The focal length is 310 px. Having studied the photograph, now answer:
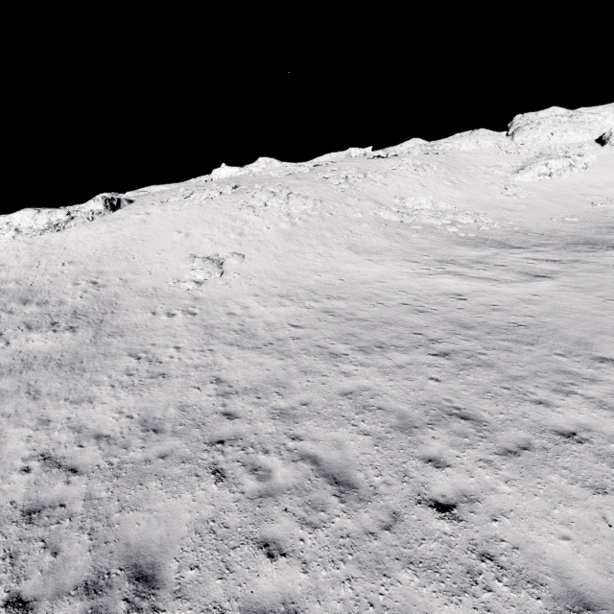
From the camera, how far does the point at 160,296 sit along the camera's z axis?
18344 mm

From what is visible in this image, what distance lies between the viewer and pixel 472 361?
1087cm

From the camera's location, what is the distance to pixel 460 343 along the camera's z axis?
11.9m

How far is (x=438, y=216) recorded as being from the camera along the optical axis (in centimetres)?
2808

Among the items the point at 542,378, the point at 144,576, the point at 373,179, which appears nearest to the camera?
the point at 144,576

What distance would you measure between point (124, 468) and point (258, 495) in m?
3.78

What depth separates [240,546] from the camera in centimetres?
598

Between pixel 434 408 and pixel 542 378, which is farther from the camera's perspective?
pixel 542 378

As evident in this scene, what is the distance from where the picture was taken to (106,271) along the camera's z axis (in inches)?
859

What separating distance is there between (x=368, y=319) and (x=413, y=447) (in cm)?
729

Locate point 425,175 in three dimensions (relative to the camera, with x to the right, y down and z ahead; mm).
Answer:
(15003, -16704, 38875)

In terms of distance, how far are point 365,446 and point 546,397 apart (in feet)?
18.7

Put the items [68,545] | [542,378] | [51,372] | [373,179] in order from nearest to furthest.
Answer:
[68,545], [542,378], [51,372], [373,179]

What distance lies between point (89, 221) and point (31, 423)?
29160 mm

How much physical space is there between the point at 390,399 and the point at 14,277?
26.3 metres

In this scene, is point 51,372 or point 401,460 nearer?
point 401,460

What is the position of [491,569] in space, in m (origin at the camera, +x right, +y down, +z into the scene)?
(3.22, 4.58, 5.36)

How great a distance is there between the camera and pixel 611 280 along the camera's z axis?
52.9 ft

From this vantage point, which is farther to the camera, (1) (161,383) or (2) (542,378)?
(1) (161,383)

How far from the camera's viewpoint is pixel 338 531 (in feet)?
20.0

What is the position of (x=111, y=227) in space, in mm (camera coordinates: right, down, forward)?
(-18830, -7634, 29609)

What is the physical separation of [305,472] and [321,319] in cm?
825

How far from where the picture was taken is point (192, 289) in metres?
19.1
